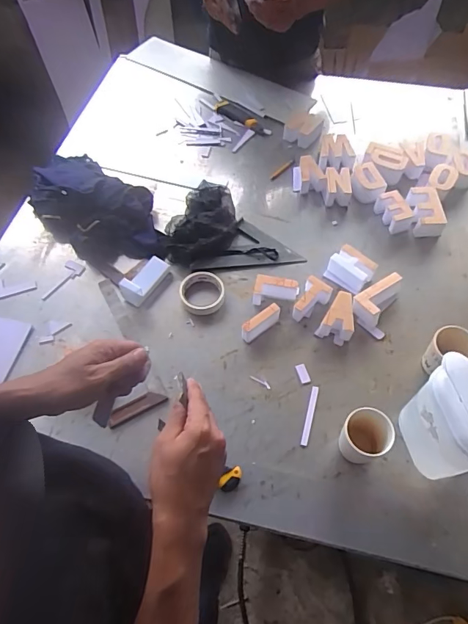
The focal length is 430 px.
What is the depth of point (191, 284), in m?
0.856
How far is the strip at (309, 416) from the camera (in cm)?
75.0
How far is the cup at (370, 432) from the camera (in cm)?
67.9
